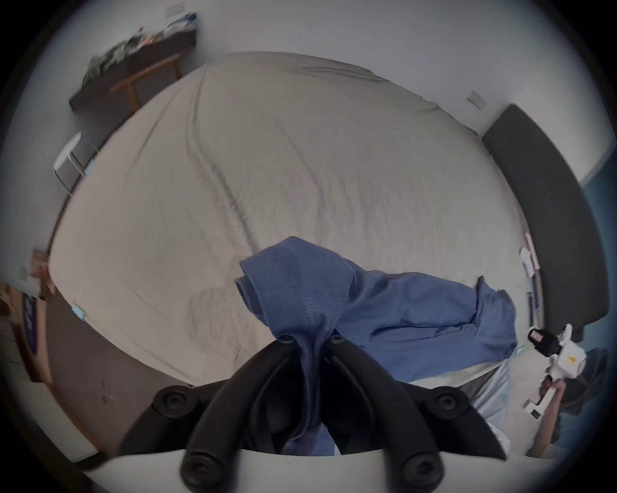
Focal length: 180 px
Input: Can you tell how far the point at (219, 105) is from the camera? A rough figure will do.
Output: 435 mm.
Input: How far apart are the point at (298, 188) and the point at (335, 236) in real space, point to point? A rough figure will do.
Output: 115 mm.
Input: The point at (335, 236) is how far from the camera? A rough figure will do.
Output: 298 mm.
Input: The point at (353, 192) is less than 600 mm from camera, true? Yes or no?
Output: Yes.
